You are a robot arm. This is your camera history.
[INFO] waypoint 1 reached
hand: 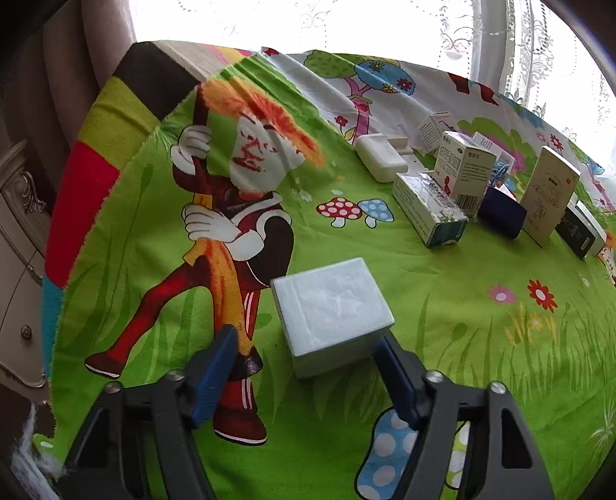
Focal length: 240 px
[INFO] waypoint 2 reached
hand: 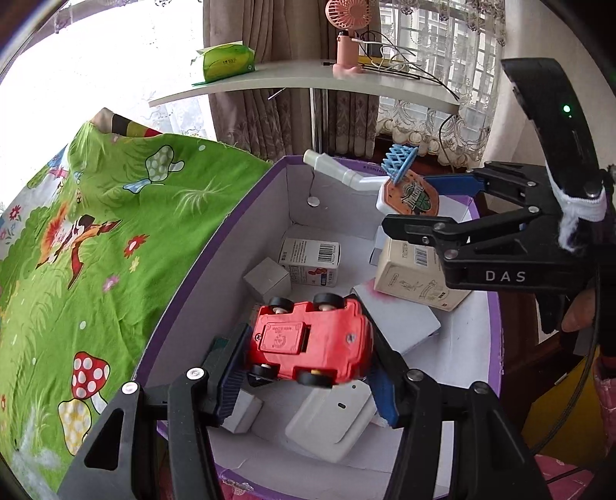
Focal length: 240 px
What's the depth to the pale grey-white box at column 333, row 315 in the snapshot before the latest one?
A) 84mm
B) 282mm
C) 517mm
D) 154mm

A

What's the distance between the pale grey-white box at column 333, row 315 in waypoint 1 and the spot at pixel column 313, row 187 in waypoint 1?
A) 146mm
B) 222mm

A

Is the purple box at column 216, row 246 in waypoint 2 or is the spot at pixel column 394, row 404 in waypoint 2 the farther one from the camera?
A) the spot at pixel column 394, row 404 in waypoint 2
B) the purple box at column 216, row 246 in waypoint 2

B

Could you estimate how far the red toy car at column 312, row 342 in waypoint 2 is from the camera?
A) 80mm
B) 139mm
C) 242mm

A

